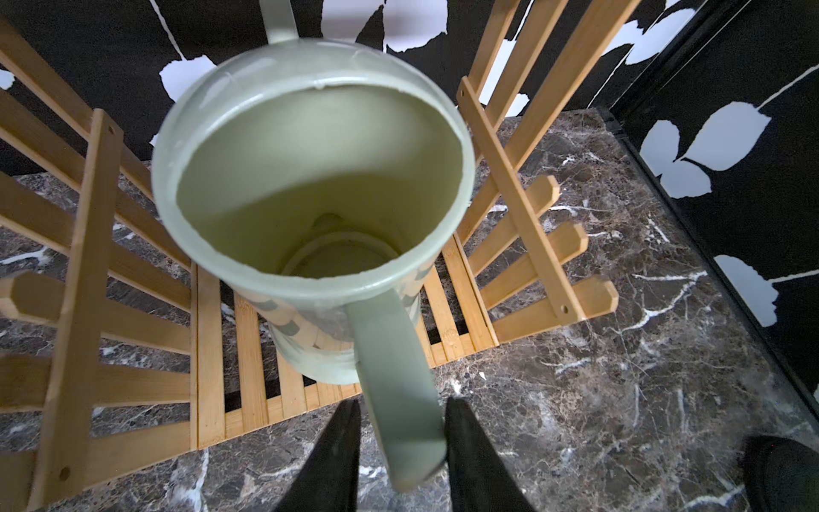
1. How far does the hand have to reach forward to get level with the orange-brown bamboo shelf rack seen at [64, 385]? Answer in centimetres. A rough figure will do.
Roughly 3 cm
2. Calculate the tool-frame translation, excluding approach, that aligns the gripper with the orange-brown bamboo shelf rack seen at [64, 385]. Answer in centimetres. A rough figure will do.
Left by 16 cm; down by 3 cm
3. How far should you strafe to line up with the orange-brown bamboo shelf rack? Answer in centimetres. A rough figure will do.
Left by 16 cm
